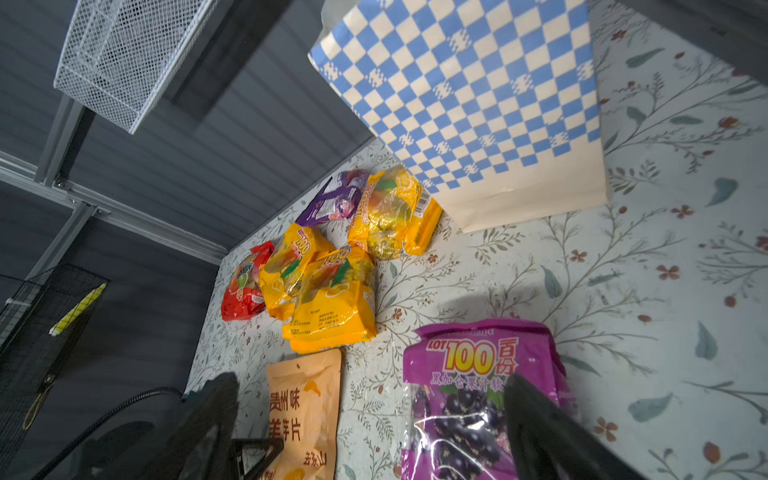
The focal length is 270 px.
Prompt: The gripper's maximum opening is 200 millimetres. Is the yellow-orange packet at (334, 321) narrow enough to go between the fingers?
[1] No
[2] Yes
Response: 2

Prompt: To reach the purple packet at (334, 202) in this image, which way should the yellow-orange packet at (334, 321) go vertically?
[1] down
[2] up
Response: 2

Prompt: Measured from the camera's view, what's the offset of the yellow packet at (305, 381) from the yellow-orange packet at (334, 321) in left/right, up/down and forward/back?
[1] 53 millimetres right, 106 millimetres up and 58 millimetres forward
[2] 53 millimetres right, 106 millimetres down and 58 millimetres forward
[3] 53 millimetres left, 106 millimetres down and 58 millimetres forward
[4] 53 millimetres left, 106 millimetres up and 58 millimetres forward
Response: 3

